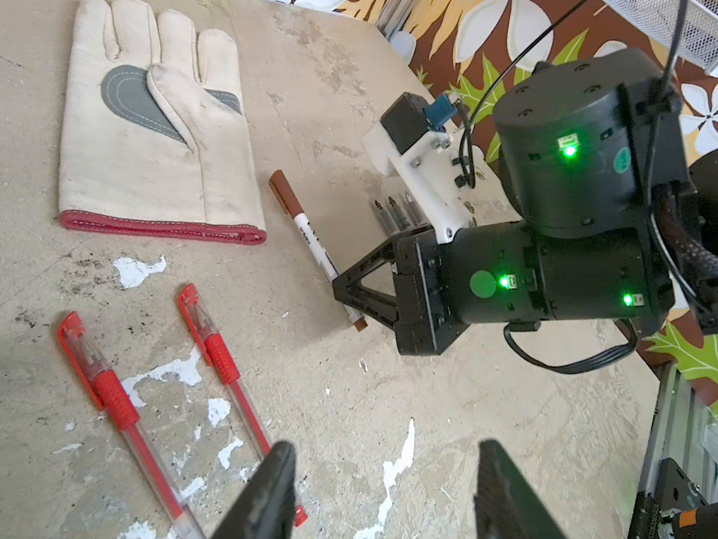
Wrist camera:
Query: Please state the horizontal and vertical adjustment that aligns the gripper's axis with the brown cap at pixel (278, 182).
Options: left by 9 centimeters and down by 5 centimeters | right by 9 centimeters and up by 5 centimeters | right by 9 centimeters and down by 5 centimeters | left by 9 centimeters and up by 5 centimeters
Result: left by 9 centimeters and down by 5 centimeters
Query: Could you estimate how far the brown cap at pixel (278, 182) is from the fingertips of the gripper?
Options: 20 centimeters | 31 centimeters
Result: 31 centimeters
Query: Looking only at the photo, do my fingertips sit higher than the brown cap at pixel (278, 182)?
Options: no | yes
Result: no
